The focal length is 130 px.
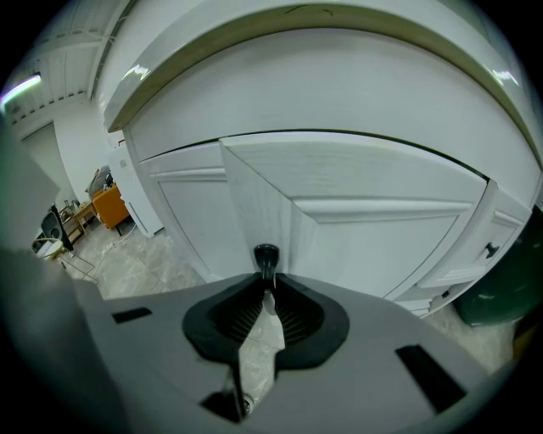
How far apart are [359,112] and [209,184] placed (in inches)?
7.39

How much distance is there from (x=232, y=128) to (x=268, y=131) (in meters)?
0.04

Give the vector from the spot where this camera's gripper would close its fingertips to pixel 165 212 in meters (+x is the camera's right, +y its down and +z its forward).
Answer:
(-0.253, -0.055, 0.154)

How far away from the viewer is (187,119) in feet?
0.37

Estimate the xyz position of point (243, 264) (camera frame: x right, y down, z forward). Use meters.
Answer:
(-0.066, 0.115, 0.274)

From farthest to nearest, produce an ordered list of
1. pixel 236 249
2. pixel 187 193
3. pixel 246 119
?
pixel 236 249, pixel 187 193, pixel 246 119

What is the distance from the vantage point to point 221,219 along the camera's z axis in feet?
0.67

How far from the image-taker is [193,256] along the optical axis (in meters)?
0.36

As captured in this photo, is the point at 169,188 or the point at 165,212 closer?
the point at 169,188

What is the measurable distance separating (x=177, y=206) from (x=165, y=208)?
57mm

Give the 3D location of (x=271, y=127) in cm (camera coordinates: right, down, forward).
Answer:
(0.0, -7.7, 10.2)

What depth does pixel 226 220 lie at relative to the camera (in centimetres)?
20.3

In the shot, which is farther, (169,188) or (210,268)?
(210,268)

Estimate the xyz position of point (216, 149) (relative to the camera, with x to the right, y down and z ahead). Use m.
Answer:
(-0.064, -0.073, 0.132)

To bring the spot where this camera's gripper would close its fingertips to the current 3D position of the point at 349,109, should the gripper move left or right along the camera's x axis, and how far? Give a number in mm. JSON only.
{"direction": "right", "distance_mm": 67}

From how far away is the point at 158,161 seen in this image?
170 mm

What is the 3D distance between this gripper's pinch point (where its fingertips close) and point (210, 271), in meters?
0.39

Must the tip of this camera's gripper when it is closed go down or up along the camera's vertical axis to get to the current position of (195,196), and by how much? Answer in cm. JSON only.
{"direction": "up", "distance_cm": 8.1}

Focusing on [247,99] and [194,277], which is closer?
[247,99]

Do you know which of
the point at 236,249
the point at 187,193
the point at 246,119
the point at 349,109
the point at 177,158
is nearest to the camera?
the point at 349,109

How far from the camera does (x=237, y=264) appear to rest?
0.28 metres

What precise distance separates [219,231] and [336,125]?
234mm

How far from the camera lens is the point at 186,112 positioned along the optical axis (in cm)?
10.9

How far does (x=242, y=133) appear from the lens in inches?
4.45

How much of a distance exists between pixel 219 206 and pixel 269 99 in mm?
154

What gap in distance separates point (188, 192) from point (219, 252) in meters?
0.15

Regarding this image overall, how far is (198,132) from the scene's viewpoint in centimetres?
12.3
